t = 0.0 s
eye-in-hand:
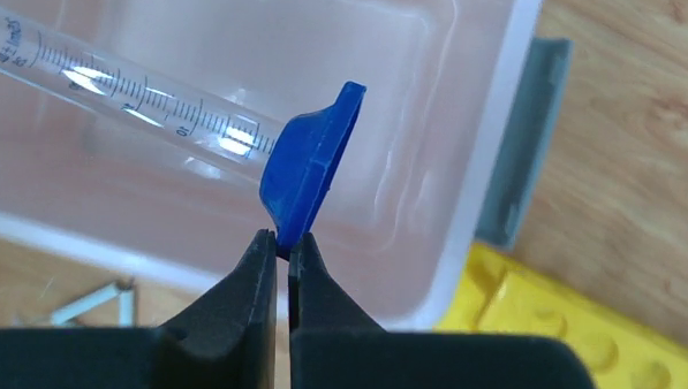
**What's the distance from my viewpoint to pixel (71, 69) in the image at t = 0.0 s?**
16.5 centimeters

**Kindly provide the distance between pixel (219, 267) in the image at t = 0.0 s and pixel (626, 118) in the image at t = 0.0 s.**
30.5 centimeters

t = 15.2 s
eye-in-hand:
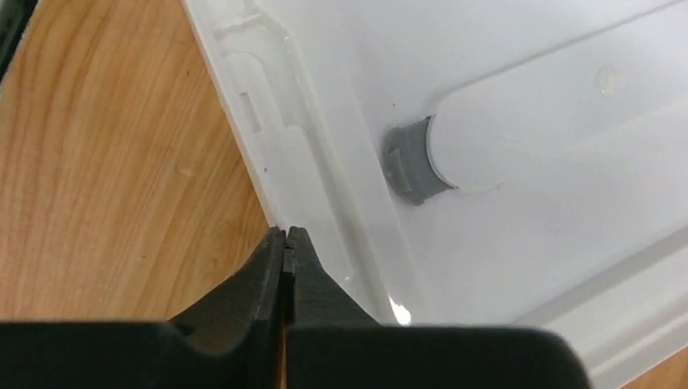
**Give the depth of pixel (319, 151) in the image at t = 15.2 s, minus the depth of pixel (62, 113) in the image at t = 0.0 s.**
-17.7 centimeters

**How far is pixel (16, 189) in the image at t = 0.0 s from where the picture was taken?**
26.0 centimeters

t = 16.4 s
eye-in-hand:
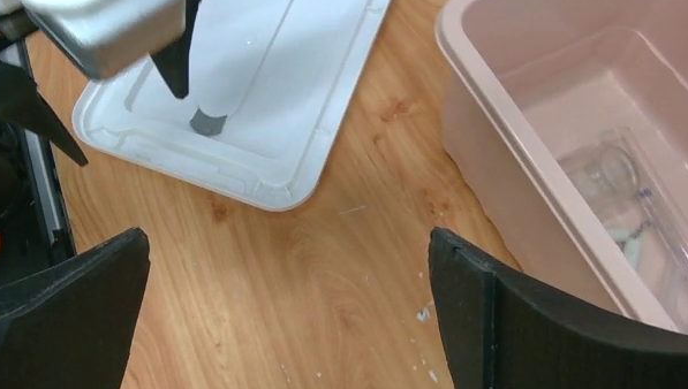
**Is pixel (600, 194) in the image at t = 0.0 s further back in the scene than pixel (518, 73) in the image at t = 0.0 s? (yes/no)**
yes

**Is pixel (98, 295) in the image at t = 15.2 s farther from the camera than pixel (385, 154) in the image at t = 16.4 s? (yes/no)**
no

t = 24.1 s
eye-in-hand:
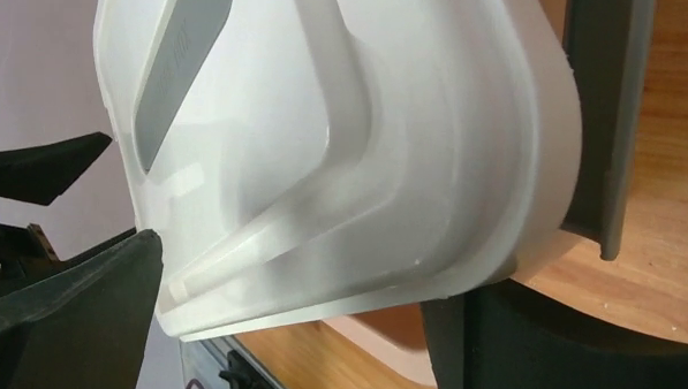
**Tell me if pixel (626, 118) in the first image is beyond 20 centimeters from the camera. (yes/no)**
yes

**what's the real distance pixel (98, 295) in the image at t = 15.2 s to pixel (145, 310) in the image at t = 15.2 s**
1.6 centimeters

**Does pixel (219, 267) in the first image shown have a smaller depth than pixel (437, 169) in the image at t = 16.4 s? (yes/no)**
yes

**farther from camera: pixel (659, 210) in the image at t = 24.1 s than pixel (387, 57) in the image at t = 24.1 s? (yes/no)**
yes

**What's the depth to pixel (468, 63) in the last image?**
8.0 centimeters

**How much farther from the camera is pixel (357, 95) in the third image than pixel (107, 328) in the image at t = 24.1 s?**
32.5 centimeters

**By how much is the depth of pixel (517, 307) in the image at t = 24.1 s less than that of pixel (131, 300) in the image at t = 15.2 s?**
6.9 centimeters

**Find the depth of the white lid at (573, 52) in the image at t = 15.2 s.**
19.9 centimeters

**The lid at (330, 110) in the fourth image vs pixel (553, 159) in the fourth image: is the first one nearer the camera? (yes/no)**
no

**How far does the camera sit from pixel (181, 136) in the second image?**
15.7 centimeters

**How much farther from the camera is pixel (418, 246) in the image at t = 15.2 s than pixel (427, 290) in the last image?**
8.6 centimeters

